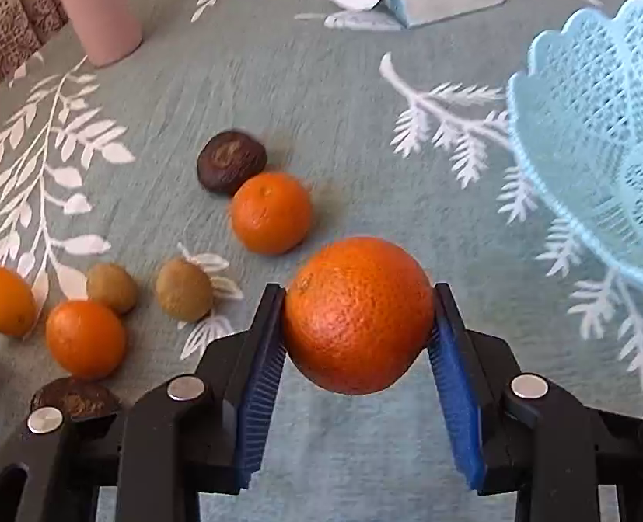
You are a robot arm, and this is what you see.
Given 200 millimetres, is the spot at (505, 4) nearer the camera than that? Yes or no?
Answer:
No.
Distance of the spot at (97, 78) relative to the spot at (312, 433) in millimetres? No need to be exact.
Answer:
401 millimetres.
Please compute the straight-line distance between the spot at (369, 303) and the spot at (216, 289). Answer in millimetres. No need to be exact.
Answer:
138 millimetres.
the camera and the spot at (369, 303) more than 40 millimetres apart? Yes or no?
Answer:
Yes.
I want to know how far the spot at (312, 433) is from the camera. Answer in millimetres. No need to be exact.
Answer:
174 millimetres.
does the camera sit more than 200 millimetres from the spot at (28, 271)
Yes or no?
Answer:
Yes.
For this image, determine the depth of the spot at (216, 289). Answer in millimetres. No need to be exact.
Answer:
228 millimetres.
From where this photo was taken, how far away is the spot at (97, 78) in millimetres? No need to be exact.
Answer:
411 millimetres.
